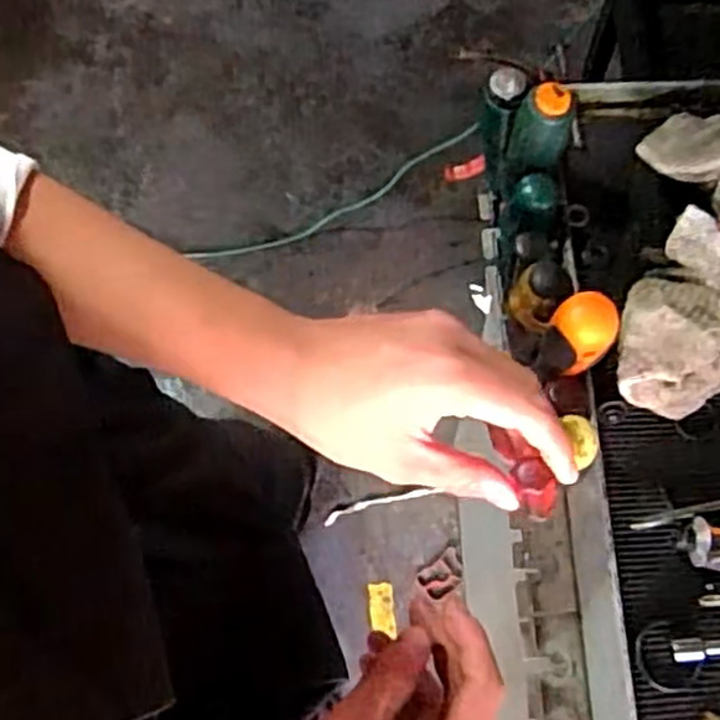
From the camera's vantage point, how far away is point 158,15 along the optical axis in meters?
1.82

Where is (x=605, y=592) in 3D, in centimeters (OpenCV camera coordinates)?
(12.4, 11.7, 41.1)

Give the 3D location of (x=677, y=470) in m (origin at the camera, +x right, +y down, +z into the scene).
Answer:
(0.171, 0.060, 0.440)

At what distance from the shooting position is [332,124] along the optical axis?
5.639ft

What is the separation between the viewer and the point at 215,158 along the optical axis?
1739 millimetres

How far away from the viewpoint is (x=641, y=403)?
43.2 centimetres

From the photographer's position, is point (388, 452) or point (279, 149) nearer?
point (388, 452)

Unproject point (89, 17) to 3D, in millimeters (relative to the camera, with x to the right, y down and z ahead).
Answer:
(-546, -696, 1778)

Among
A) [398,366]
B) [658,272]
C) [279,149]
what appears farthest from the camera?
[279,149]

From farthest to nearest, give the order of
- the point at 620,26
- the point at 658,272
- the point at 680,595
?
the point at 620,26 → the point at 658,272 → the point at 680,595

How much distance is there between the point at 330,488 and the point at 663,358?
41.68 inches

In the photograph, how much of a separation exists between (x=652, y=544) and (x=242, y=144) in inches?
57.99

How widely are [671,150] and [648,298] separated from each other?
0.10m

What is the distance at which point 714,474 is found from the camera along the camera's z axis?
43.9 cm

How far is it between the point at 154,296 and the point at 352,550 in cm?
110.2

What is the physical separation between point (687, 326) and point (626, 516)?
4.05 inches

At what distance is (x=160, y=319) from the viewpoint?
0.37 metres

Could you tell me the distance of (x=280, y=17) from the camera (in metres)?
1.81

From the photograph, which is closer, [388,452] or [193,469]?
[388,452]

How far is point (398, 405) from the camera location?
0.36 m

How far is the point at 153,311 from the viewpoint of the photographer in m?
0.37

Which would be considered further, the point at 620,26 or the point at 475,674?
the point at 620,26

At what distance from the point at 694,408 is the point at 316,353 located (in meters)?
0.21
